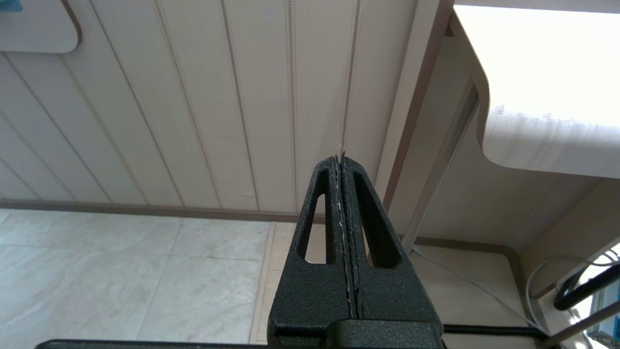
> Is the point at column 110, row 232 or the point at column 543, row 321 the nearer one?
point at column 543, row 321
> I'd like the distance from the camera to the point at column 451, row 283. Measure in metres. Leave out the unit.
0.939
> Measure the straight-line distance from the point at column 451, row 283 to the point at column 224, row 24. Measure in metres. Leave out the unit.
0.911
